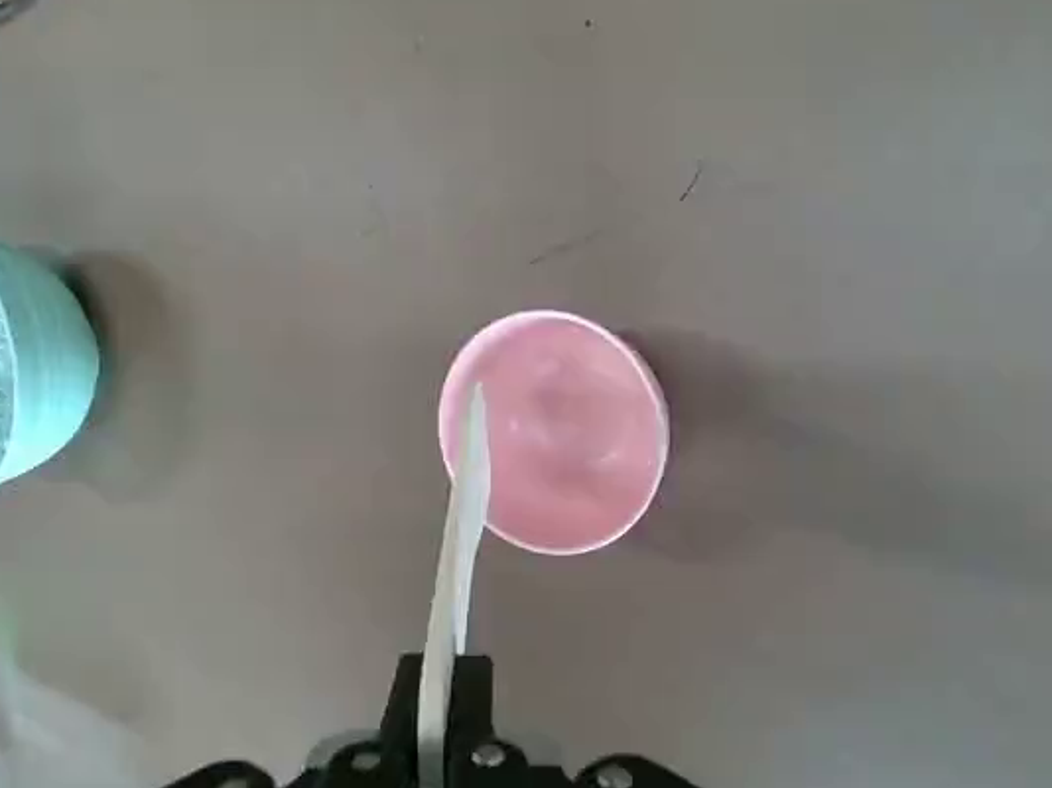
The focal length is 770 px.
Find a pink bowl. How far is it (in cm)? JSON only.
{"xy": [576, 404], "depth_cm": 41.2}
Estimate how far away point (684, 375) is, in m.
0.391
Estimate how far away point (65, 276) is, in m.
0.626
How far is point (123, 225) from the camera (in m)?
0.582
